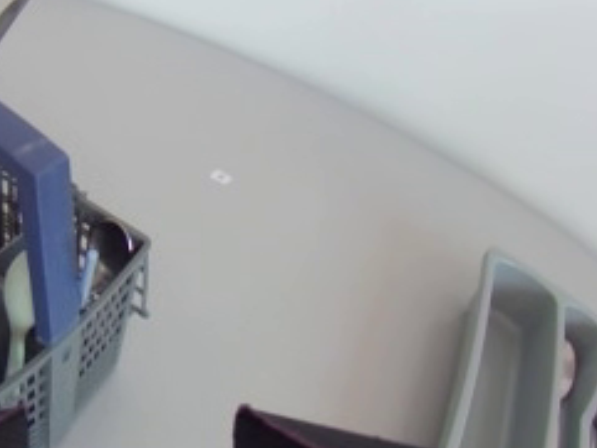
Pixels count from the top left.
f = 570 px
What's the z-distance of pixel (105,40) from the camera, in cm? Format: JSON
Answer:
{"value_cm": 68.3}
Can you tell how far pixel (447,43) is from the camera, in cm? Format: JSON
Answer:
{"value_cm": 66.7}
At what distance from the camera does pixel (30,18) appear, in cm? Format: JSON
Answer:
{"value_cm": 68.2}
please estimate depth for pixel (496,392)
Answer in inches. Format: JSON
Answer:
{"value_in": 18.0}
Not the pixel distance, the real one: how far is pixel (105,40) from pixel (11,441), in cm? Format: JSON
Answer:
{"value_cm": 67.7}
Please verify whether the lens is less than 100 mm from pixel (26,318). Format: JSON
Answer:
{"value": false}
